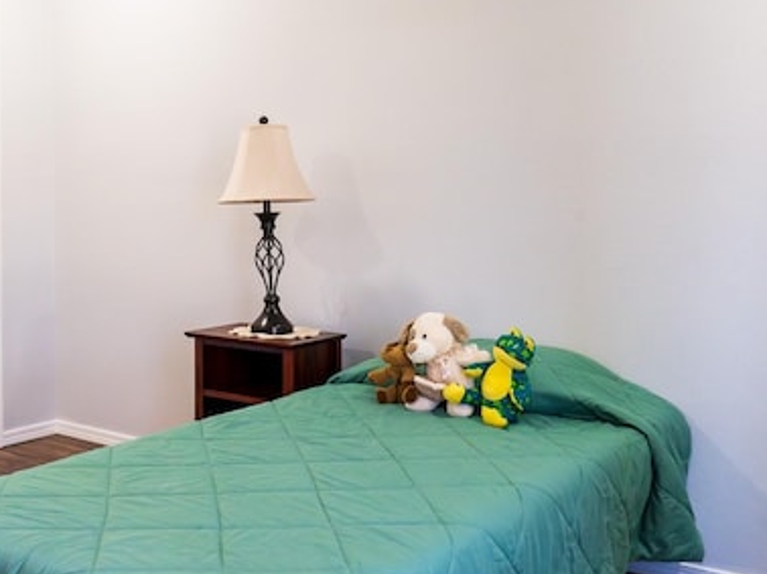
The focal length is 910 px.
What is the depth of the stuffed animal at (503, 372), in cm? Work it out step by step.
Endpoints: (511, 328), (498, 427)
True span ≈ 27.6 cm
Span in the image = √((511 − 498)² + (427 − 328)²) = 100 px
Distance = focal length × true span ÷ span in the image = 910 × 27.6 ÷ 100 = 251.2 cm
